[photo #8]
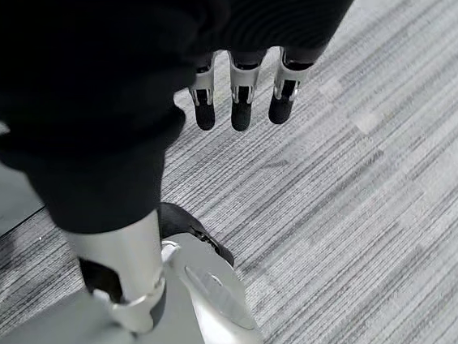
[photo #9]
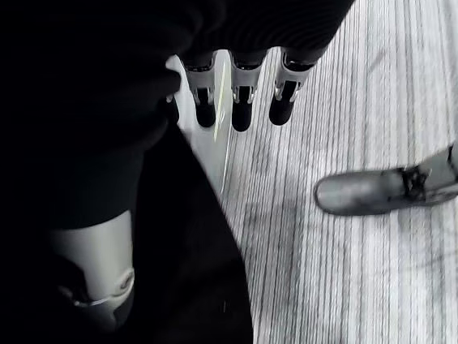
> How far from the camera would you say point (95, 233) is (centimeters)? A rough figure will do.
6 centimetres
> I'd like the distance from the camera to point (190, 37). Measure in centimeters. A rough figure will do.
6 centimetres
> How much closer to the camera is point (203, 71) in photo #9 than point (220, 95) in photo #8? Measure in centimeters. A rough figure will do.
40 centimetres
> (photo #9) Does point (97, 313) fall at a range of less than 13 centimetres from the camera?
yes
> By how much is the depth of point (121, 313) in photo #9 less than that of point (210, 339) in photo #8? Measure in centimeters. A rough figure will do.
10 centimetres
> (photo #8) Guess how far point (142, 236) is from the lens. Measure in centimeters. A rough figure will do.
9 centimetres
